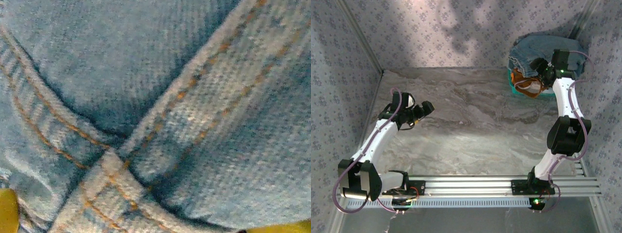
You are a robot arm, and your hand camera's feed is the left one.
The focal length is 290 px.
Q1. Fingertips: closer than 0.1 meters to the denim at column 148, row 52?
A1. Yes

